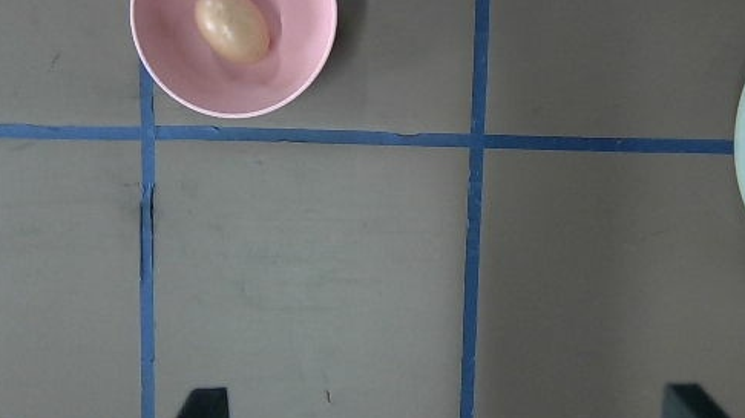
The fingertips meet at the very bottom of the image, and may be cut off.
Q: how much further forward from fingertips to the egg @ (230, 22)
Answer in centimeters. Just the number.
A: 34.5
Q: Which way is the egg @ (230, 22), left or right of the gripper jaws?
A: left
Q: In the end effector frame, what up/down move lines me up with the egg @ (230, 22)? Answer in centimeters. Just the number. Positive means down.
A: -10.9
